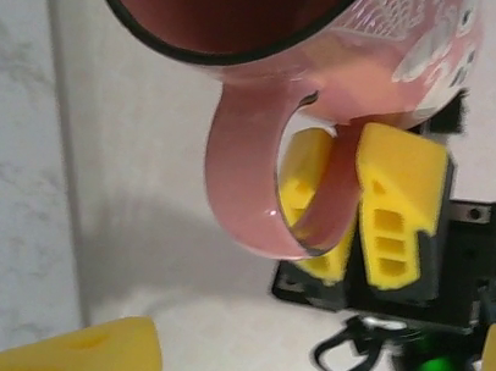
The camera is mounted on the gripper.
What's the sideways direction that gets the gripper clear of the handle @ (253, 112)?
right
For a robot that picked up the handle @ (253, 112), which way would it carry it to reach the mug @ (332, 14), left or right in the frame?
right
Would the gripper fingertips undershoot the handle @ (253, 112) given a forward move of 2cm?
yep
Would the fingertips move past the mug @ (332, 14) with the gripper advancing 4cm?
yep
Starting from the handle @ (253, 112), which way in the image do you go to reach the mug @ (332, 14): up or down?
up
